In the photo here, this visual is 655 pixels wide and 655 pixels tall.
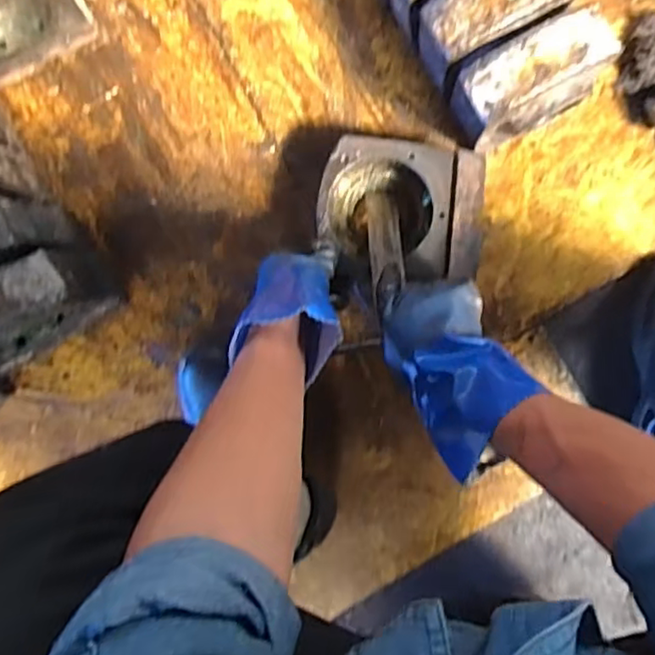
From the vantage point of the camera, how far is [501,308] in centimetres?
76.5

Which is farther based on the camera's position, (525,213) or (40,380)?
(40,380)

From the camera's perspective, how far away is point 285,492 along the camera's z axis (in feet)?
1.477

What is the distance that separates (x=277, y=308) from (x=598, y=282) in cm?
43.7

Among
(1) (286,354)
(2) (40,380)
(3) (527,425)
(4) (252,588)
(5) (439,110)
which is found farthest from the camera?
(2) (40,380)

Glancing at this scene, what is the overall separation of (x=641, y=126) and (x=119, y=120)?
2.218 feet

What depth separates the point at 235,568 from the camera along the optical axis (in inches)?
14.20

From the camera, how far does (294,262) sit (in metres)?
0.644

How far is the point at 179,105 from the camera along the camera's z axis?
789 mm

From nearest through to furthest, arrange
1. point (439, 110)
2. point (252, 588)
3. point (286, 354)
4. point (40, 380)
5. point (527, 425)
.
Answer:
point (252, 588) → point (527, 425) → point (286, 354) → point (439, 110) → point (40, 380)

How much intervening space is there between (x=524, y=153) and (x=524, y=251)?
12.5 centimetres

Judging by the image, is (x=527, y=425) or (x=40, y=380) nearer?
(x=527, y=425)

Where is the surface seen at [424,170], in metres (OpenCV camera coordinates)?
(0.115, -0.185, 0.690)

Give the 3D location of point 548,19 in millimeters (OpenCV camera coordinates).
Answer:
(224, -311, 557)

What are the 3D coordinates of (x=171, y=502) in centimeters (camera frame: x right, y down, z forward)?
(-9.2, 10.1, 42.1)

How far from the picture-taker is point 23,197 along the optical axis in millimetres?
734

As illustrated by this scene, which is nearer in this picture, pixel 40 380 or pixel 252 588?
pixel 252 588

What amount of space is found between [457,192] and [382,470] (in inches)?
14.18

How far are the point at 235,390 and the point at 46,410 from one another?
1.431 ft

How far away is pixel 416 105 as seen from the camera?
755mm

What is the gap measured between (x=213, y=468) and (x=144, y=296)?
1.412ft

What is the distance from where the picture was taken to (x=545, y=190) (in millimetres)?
743

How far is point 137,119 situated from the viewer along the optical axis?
0.797 meters
